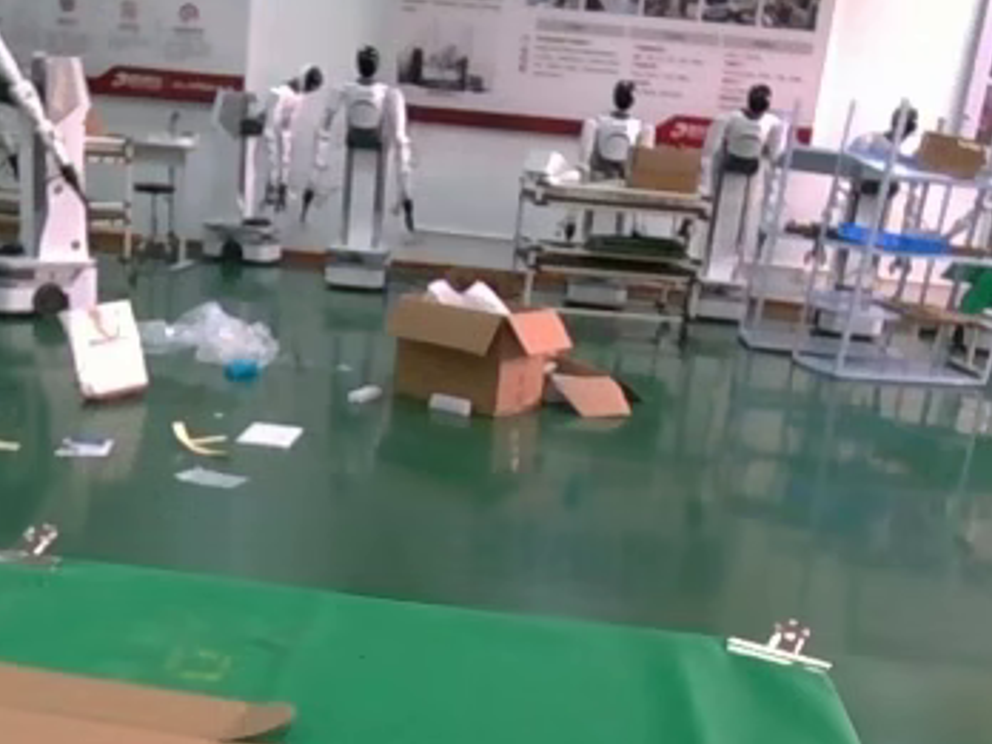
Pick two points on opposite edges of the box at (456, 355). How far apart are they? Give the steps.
True size: about 64.9 cm
Edges: (397, 349), (547, 366)
Size in pixels = sqrt((547 - 397)^2 + (366 - 349)^2) = 151 px
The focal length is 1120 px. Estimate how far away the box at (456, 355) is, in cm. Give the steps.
Depth = focal length * true size / size in pixels = 1120 * 64.9 / 151 = 481.4 cm
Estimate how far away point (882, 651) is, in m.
2.792
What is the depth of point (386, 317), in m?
6.046
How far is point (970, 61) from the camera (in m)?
5.731
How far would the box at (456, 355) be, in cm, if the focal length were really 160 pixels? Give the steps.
Depth = focal length * true size / size in pixels = 160 * 64.9 / 151 = 68.8 cm
